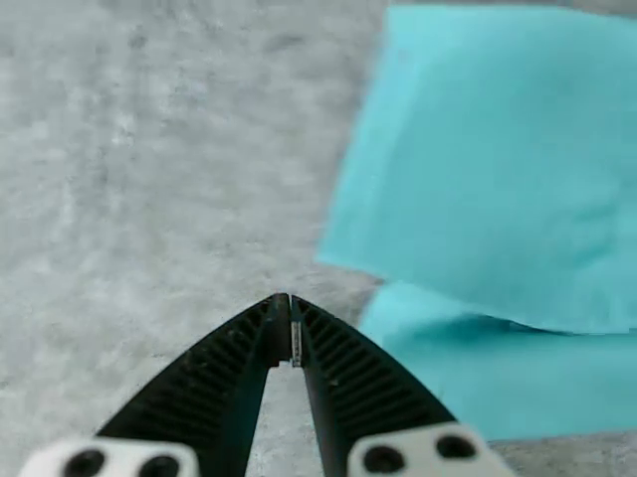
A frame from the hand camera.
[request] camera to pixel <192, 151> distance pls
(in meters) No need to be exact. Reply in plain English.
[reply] Looking through the camera, pixel <192, 151> is about 0.15 m away.
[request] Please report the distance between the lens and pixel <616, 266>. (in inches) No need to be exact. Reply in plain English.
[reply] The camera is separated from pixel <616, 266> by 6 in.
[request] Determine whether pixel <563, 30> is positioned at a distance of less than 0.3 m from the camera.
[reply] yes
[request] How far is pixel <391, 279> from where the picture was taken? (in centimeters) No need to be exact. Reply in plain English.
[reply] The range from the camera to pixel <391, 279> is 16 cm.
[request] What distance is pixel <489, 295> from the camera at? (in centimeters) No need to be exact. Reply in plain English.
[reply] The z-distance from the camera to pixel <489, 295> is 16 cm.
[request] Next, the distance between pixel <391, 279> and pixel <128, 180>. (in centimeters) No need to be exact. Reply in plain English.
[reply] Straight-line distance, pixel <391, 279> to pixel <128, 180>: 10 cm.
